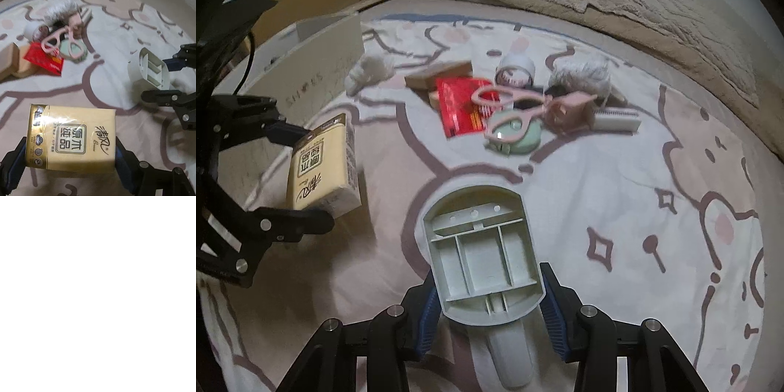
the red packet @ (x=46, y=59) / the bed sheet @ (x=112, y=30) distance: 0.179 m
more distant of the point at (x=114, y=5) / the point at (x=164, y=55): the point at (x=114, y=5)
proximity winner the red packet @ (x=46, y=59) vs the bed sheet @ (x=112, y=30): the red packet
more distant: the tissue pack @ (x=71, y=138) or the point at (x=80, y=106): the point at (x=80, y=106)
the point at (x=80, y=143)/the point at (x=138, y=121) closer to camera: the point at (x=80, y=143)
the tissue pack @ (x=71, y=138) to the point at (x=164, y=55) dist: 0.277 m
the point at (x=114, y=5) → the point at (x=138, y=121) length: 0.363 m
